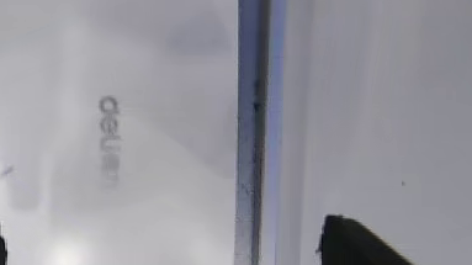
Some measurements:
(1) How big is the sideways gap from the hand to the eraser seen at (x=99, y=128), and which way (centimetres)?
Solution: It's 1.5 cm to the left.
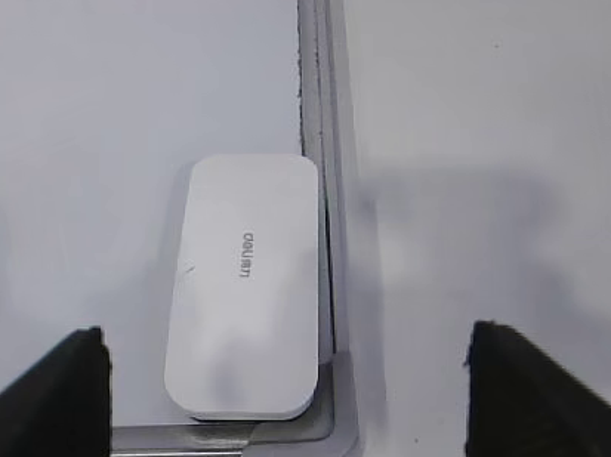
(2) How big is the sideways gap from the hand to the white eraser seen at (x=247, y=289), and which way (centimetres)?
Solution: It's 1.3 cm to the left.
